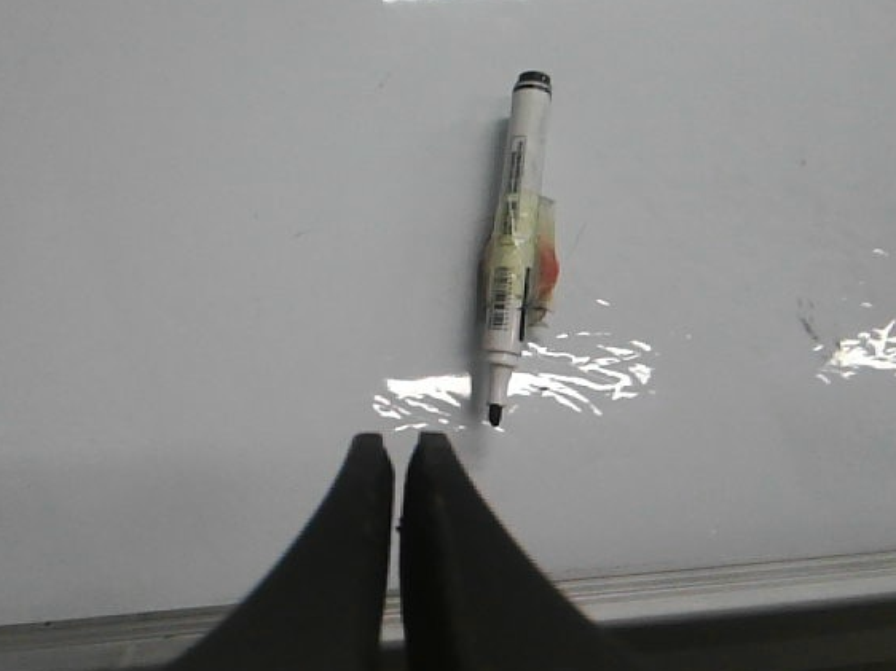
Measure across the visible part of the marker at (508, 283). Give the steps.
Physical span ≈ 13.6 cm
Opposite edges: (492, 424), (534, 71)
Apparent span = √((534 − 492)² + (424 − 71)²) = 355 px
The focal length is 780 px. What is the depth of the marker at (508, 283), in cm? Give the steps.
Depth = focal length × physical span ÷ apparent span = 780 × 13.6 ÷ 355 = 29.9 cm
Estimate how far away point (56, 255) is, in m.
0.30
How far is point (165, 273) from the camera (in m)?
0.30
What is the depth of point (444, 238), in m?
0.32
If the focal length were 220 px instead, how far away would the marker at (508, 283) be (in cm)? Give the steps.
Depth = focal length × physical span ÷ apparent span = 220 × 13.6 ÷ 355 = 8.4 cm
